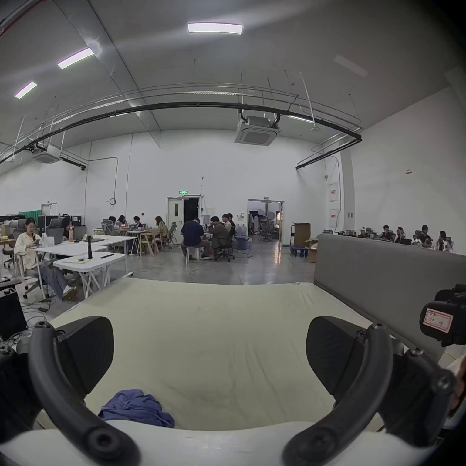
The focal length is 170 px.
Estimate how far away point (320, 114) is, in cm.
445.0
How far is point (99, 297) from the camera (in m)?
1.117
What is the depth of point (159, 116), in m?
5.859
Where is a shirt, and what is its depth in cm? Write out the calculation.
Location: (192, 232)
Endpoints: (185, 245), (197, 222)
Span in pixels = √((197 - 185)² + (245 - 222)²) = 26 px
Physical span ≈ 62.3 cm
Distance from the camera = focal length · physical span / span in pixels = 170 · 62.3 / 26 = 407.3 cm
